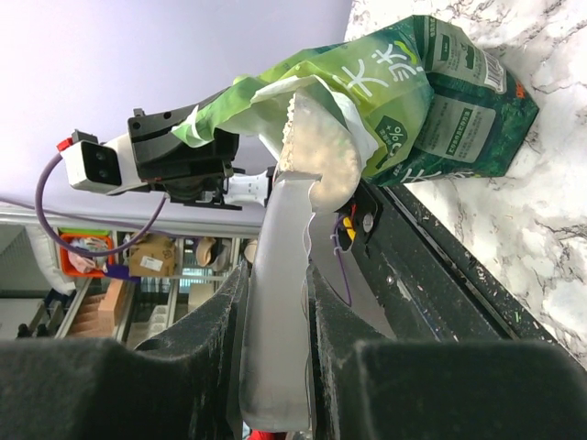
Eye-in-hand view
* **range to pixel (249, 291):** 12.1 cm
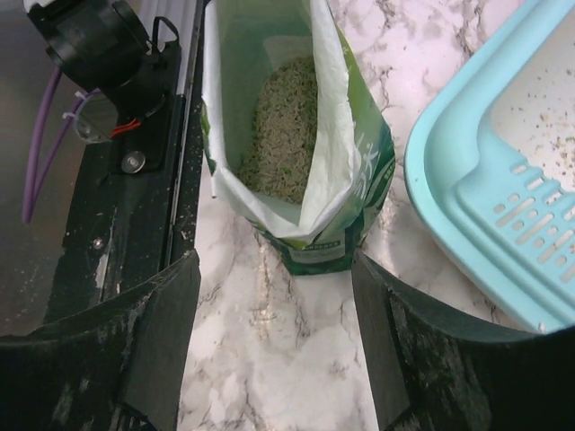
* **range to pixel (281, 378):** 30.2 cm
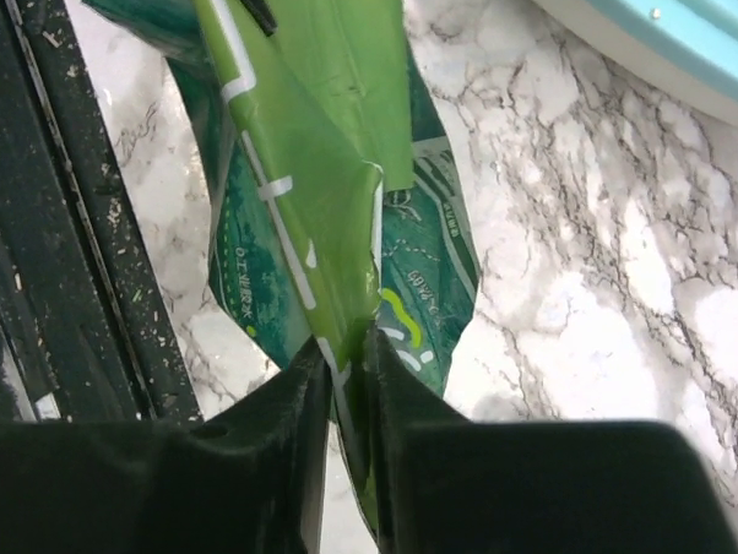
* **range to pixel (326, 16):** 15.8 cm
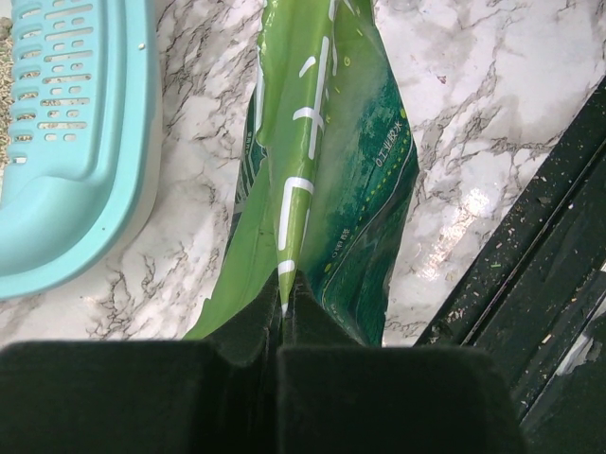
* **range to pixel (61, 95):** 21.2 cm
